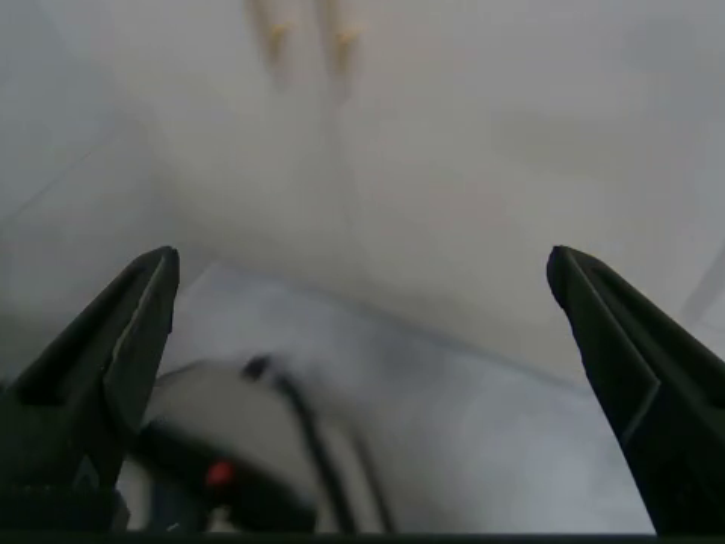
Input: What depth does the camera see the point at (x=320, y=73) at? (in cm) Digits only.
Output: 43
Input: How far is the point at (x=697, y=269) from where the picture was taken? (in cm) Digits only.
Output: 40
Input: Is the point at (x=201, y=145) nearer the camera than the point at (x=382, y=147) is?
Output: No.
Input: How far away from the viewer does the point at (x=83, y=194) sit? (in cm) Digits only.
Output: 69
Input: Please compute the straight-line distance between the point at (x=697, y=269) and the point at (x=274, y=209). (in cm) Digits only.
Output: 45
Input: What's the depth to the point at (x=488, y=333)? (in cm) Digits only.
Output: 60
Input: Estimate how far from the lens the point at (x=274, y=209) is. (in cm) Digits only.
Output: 64
